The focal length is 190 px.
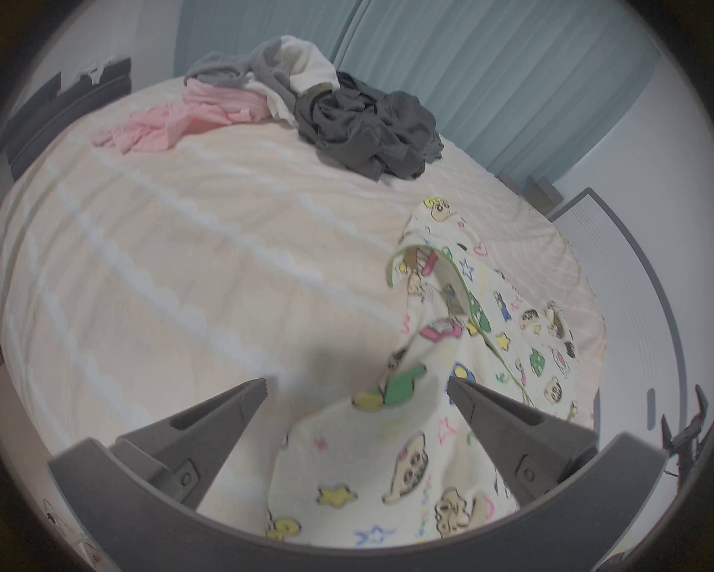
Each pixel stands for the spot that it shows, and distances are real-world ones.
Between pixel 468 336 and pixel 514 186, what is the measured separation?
1579 mm

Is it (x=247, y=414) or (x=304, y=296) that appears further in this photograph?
(x=304, y=296)

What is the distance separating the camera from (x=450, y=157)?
0.58 m

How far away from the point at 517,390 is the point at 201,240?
0.34m

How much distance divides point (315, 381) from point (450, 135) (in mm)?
1518

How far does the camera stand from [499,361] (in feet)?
0.56

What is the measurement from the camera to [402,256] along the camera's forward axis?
17.8 cm

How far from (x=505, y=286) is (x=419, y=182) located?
0.23m

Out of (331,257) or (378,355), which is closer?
(378,355)

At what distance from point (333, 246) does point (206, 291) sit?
0.365ft

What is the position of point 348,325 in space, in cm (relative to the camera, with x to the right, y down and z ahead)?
(-0.6, 3.1, 14.7)

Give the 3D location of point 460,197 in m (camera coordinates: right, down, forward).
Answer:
(0.235, -0.197, 0.377)

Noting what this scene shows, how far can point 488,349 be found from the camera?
172 millimetres

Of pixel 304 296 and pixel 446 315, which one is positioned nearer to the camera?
pixel 304 296

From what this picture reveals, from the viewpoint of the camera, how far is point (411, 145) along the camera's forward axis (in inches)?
11.73

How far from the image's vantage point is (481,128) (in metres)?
0.88

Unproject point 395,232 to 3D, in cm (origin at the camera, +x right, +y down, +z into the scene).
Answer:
(4.6, -6.2, 21.8)

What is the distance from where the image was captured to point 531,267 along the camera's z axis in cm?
38.8

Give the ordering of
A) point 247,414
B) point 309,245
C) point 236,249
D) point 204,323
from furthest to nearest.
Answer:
point 309,245 > point 236,249 > point 204,323 > point 247,414

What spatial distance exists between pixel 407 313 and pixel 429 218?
0.15 metres

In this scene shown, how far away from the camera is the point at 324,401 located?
115 millimetres

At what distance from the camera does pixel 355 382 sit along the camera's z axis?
0.421 ft

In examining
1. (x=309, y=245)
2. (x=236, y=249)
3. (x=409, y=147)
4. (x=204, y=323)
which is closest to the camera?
(x=204, y=323)
